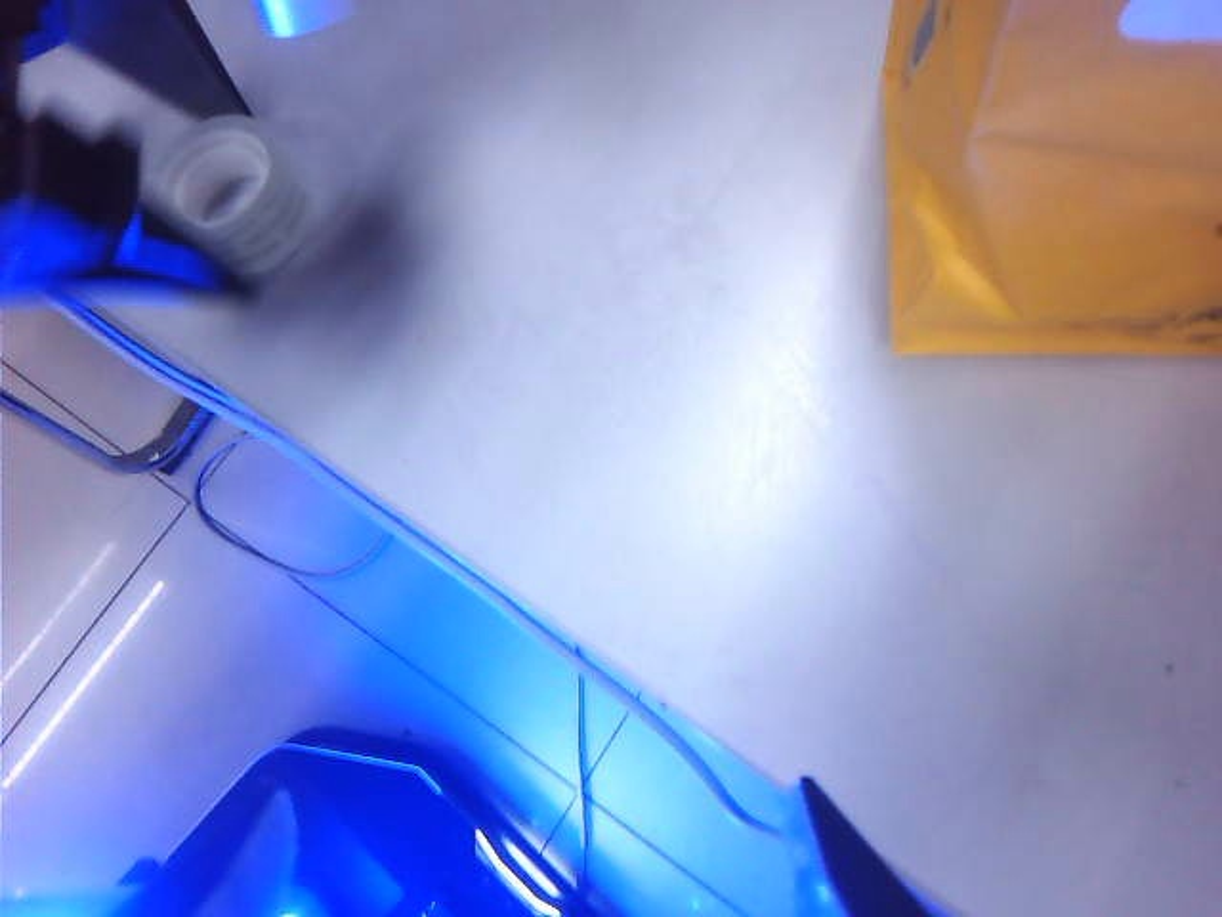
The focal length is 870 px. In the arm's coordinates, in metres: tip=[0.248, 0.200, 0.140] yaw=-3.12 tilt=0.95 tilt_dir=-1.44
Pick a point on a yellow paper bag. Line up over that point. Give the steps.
Yellow paper bag: pixel (1053, 193)
Going straight down, the gripper lands at: (660, 808)
Offset right in the image ≈ 0.076 m
Offset up in the image ≈ 0.098 m
Image right, in the arm's axes = (cos(yaw), sin(yaw)) = (cos(-3.12), sin(-3.12)) = (-1.000, -0.022)
Image up, in the arm's axes = (-sin(yaw), cos(yaw)) = (0.022, -1.000)
Move = offset right * image right + offset up * image up = 0.076 * (-1.000, -0.022) + 0.098 * (0.022, -1.000) = (-0.074, -0.100) m
New position = tip + move = (0.248, 0.200) + (-0.074, -0.100) = (0.174, 0.100) m
Length of the move = sqrt((-0.074)^2 + (-0.100)^2) = 0.124 m
Lined up to begin with (within 0.02 m)? 0.124 >= 0.02, so no
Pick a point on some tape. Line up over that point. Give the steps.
Tape: pixel (228, 193)
Going straight down, the gripper lands at: (660, 808)
Offset right in the image ≈ -0.135 m
Offset up in the image ≈ 0.176 m
Image right, in the arm's axes = (cos(yaw), sin(yaw)) = (cos(-3.12), sin(-3.12)) = (-1.000, -0.022)
Image up, in the arm's axes = (-sin(yaw), cos(yaw)) = (0.022, -1.000)
Move = offset right * image right + offset up * image up = -0.135 * (-1.000, -0.022) + 0.176 * (0.022, -1.000) = (0.139, -0.173) m
New position = tip + move = (0.248, 0.200) + (0.139, -0.173) = (0.387, 0.027) m
Length of the move = sqrt(0.139^2 + (-0.173)^2) = 0.222 m
Lined up to begin with (within 0.02 m)? 0.222 >= 0.02, so no
